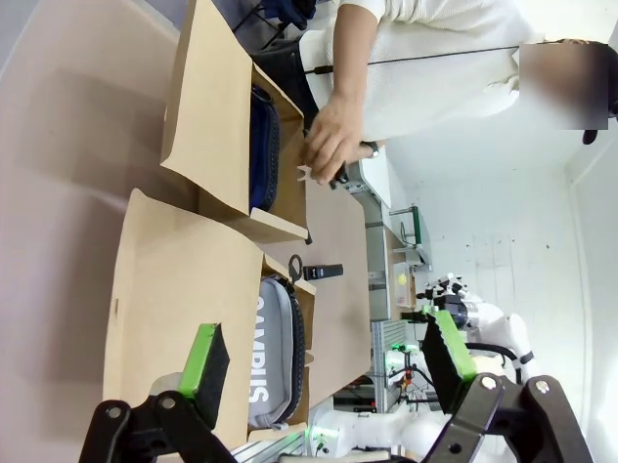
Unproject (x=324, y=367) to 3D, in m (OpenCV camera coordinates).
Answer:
(0.036, 0.326, 0.808)

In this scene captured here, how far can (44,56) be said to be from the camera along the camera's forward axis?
263 mm

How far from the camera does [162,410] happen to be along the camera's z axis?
86 millimetres

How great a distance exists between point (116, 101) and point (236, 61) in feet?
0.52

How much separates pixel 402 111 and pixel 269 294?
55.5cm

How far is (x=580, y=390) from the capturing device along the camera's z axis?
2.43 m

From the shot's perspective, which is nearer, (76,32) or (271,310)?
(76,32)

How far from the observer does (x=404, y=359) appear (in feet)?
6.76

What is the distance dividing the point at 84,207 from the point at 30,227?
2.66 inches

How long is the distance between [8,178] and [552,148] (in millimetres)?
3811

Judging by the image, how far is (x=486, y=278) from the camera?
3.19 meters

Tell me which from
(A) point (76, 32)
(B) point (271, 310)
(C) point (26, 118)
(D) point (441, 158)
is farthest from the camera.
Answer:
(D) point (441, 158)

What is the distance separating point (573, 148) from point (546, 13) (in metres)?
1.59

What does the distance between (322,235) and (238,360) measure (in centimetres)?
54.3

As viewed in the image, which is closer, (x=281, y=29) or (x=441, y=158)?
(x=281, y=29)

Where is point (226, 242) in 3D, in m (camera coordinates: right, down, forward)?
(-0.094, 0.013, 0.396)

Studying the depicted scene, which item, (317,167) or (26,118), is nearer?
(26,118)

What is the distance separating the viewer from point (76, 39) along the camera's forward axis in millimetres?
299

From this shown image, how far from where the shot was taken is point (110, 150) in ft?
1.15

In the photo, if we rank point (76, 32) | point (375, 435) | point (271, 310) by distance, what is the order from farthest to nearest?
point (375, 435)
point (271, 310)
point (76, 32)

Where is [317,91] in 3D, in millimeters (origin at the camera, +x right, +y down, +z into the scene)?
(20, -336, 805)

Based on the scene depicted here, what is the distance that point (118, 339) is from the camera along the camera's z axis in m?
0.26

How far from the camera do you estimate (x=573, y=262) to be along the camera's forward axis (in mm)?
2821
